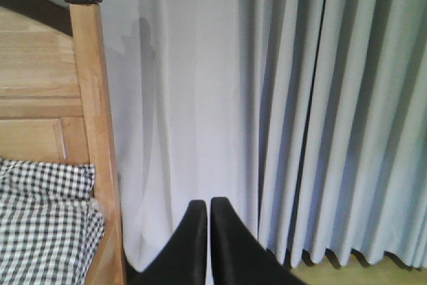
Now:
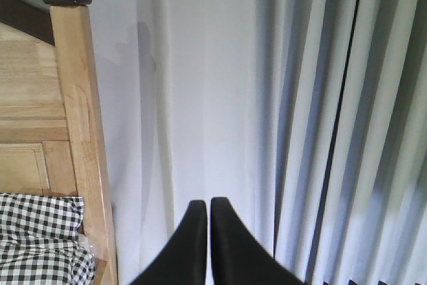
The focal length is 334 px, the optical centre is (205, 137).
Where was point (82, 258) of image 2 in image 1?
[94, 214]
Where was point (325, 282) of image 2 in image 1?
[304, 250]
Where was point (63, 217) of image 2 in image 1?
[78, 182]
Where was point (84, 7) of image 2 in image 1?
[96, 5]
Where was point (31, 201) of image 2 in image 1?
[50, 168]
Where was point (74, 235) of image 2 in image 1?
[86, 196]
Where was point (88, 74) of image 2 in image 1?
[100, 60]
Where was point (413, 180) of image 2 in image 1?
[380, 157]
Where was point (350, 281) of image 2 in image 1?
[327, 249]
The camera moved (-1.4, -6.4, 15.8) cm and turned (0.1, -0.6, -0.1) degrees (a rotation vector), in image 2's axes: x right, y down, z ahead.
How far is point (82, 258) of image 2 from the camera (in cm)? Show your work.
In image 1: (94, 214)
Lens distortion: small
Without the rotation = (94, 214) rotated by (-0.1, 0.6, 0.1) degrees = (98, 214)
Parallax in y = 214 - 258 = -44 px
Pixels from centre = 214 - 137 = 77 px
Depth = (focal length · move down - pixels from centre · move ahead) / parallax = (334 · (-6.4) - 77 · 15.8) / (-44) = (-2137.6 - 1216.6) / (-44) = -3354.2 / (-44) = 76.2 cm
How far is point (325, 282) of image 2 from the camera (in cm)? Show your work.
In image 1: (304, 250)
Lens distortion: small
Without the rotation = (304, 250) rotated by (-0.1, 0.6, 0.1) degrees = (308, 251)
Parallax in y = 251 - 282 = -31 px
Pixels from centre = 251 - 137 = 114 px
Depth = (focal length · move down - pixels from centre · move ahead) / parallax = (334 · (-6.4) - 114 · 15.8) / (-31) = (-2137.6 - 1801.2) / (-31) = -3938.8 / (-31) = 127.1 cm
